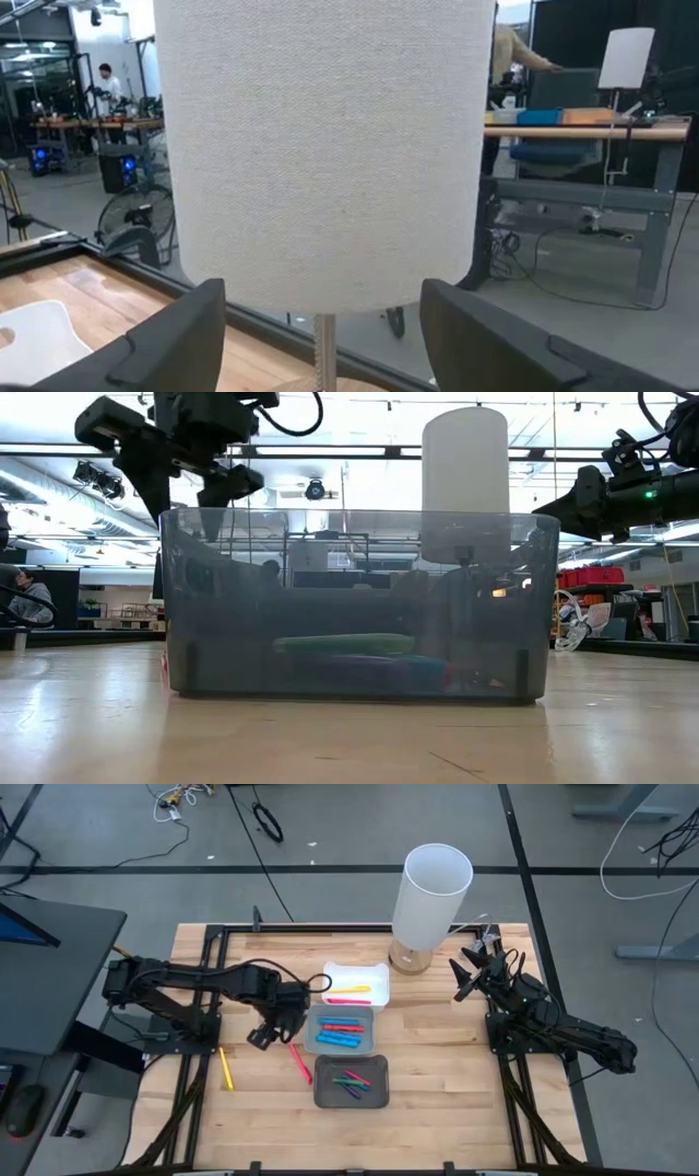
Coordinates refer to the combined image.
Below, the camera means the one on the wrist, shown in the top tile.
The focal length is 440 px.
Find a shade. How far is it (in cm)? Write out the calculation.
Position in the image: (322, 138)
Opposite edges: (168, 145), (480, 145)
Span in the image = 480 - 168 = 312 px
True span ≈ 13.5 cm
Distance = focal length * true span / span in the image = 440 * 13.5 / 312 = 19.0 cm
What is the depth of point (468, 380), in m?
0.08
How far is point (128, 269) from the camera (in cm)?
63.4
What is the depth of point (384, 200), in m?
0.18
